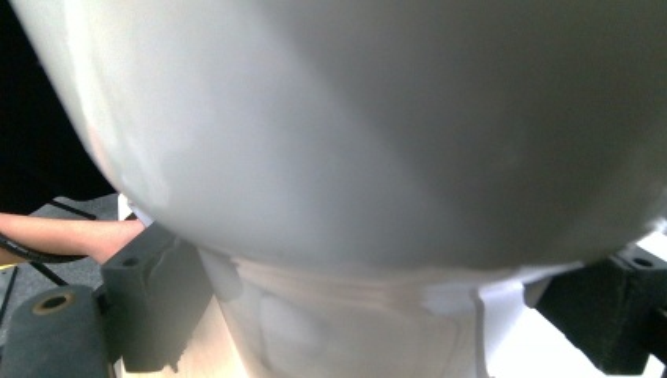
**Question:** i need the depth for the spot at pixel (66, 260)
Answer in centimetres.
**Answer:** The depth is 41.1 cm.

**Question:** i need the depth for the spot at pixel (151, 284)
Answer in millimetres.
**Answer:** 66 mm.

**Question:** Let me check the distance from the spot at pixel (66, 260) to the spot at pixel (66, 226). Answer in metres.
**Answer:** They're about 0.044 m apart.

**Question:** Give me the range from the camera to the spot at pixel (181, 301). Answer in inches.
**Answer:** That's 3.0 in.

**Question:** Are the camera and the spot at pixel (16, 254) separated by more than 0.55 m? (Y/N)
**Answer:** N

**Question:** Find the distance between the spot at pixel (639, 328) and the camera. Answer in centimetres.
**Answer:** Roughly 6.6 cm from the viewpoint.

